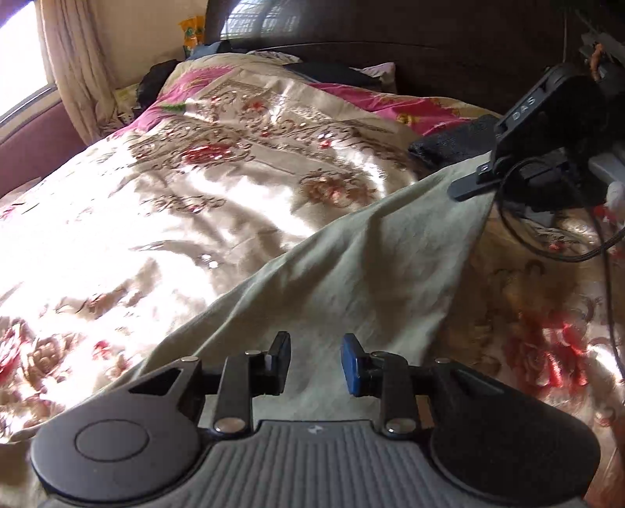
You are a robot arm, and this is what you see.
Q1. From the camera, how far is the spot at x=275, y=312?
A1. 0.183 m

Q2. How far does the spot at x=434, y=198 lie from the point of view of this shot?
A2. 0.199 m

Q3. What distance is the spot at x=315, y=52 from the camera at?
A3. 0.744 m

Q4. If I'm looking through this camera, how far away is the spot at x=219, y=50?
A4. 0.786 m

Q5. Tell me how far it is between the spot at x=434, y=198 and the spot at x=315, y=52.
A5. 0.852 m

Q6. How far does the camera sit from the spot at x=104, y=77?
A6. 1.200 m

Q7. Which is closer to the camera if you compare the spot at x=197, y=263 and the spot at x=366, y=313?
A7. the spot at x=366, y=313

